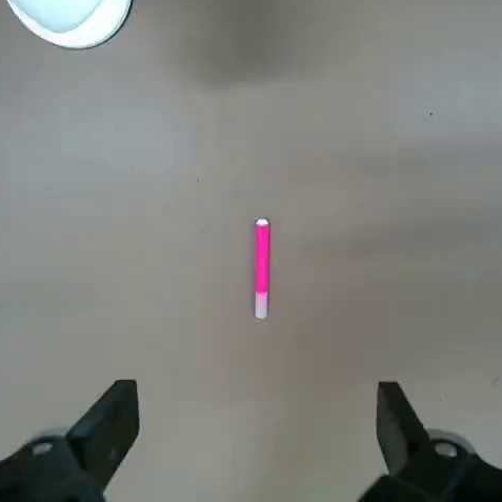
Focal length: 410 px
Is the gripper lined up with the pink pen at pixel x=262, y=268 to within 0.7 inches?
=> no
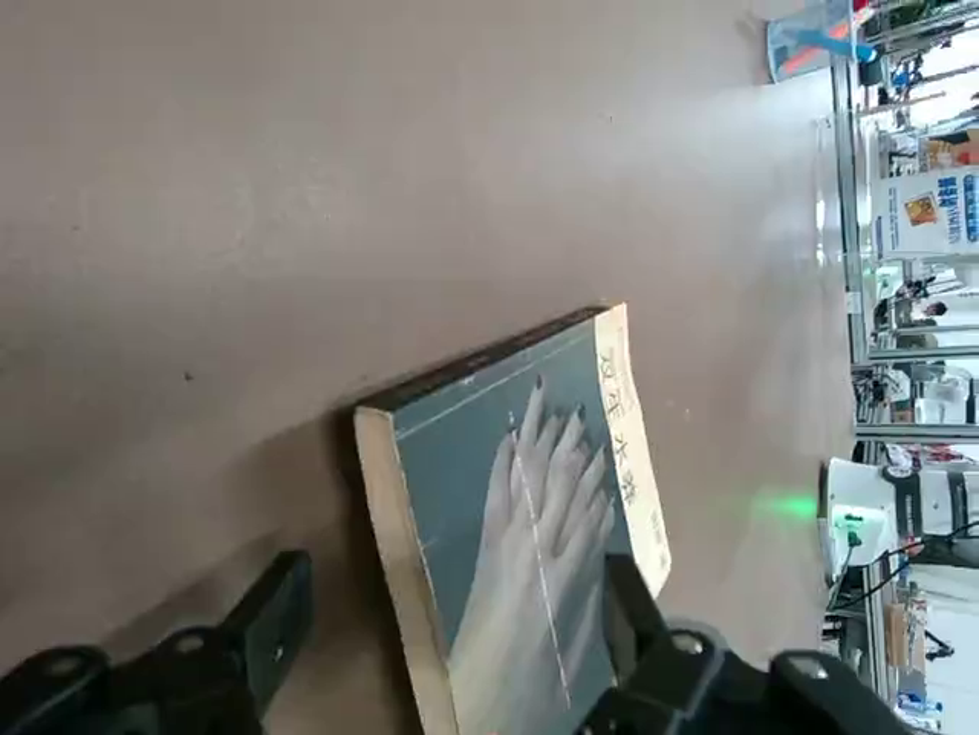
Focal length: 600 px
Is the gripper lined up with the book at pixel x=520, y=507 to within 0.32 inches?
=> no
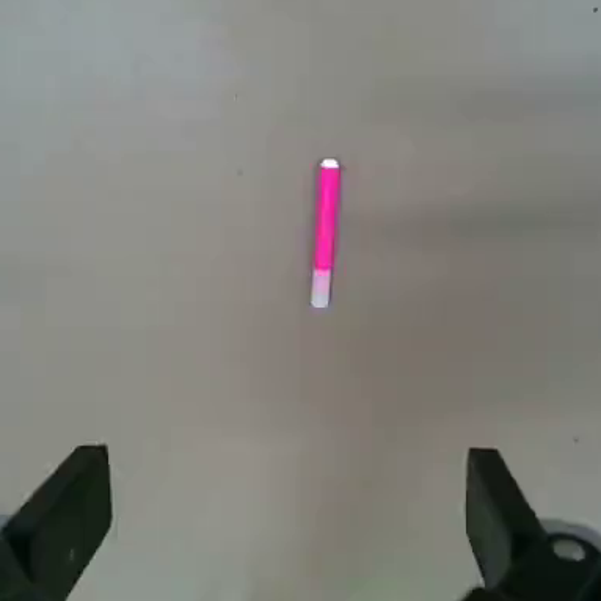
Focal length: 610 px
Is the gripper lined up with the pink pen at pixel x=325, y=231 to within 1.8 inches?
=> yes
